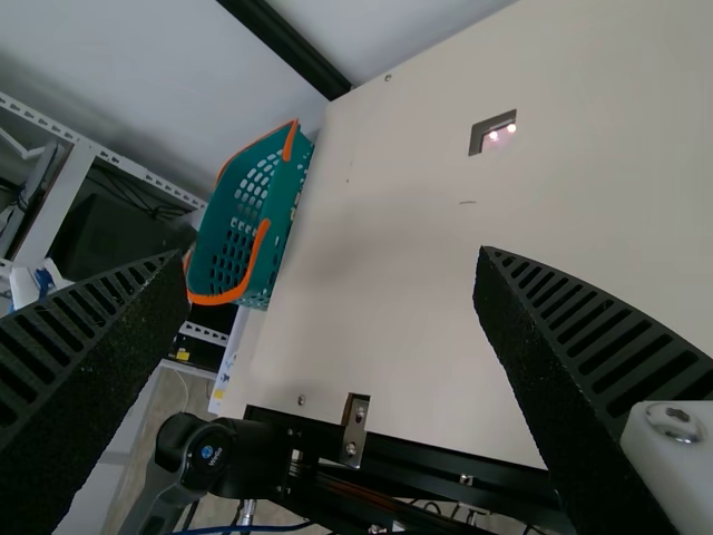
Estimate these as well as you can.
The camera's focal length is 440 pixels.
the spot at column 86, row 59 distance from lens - 1.01 m.
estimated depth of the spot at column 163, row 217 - 1.43 m.
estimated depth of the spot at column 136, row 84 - 1.05 m.
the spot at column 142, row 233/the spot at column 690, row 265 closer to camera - The spot at column 690, row 265.
